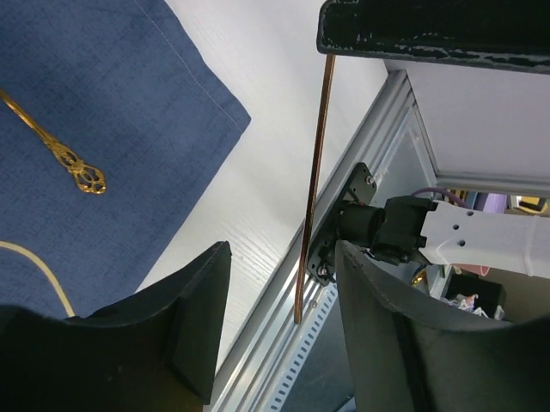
**Within the camera frame, is the golden fork @ (88, 176) situated up or down from the cloth @ (107, 73)?**
Down.

**With the wrist camera held in place, toward which side should the cloth @ (107, 73) be moved to centre it horizontally in the image?**
Right.

**is the robot hand on the right or left of the golden fork @ (88, 176) in this shot?**
Right.

